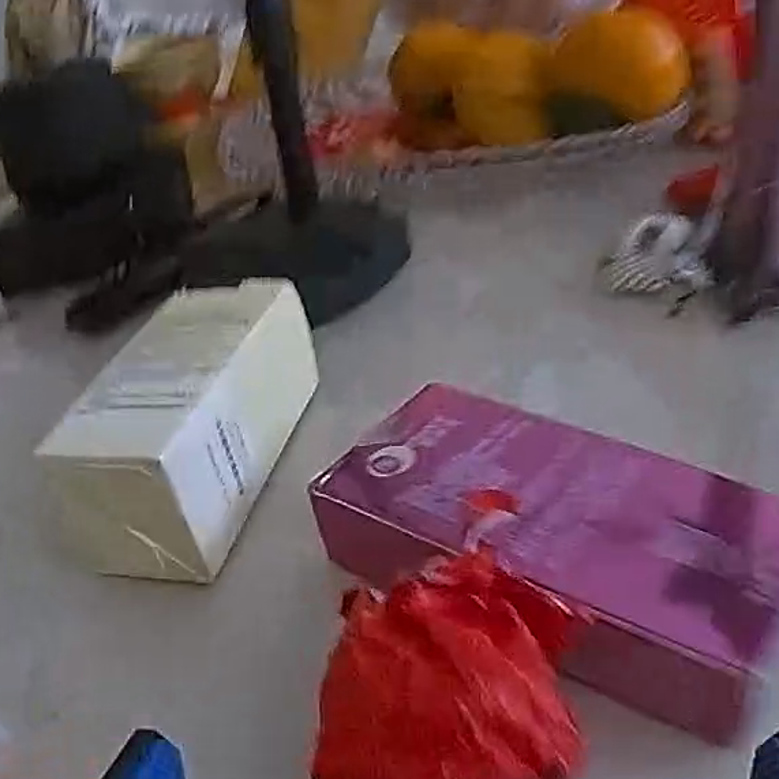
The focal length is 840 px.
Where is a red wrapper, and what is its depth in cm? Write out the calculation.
Location: (445, 714)
Opposite edges: (320, 695), (558, 690)
Size in pixels = √((558 - 320)² + (695 - 690)²) = 238 px
Actual size ≈ 4.7 cm
Distance from the camera = focal length × actual size / size in pixels = 840 × 4.7 / 238 = 16.6 cm
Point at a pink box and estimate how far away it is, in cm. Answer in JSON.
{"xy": [688, 565], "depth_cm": 18.1}
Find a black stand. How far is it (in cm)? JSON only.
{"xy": [339, 251], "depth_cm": 35.3}
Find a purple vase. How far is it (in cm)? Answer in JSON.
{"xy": [756, 246], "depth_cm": 31.8}
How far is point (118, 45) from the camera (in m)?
1.16
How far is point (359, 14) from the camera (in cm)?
52.9
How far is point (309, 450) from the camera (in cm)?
27.4
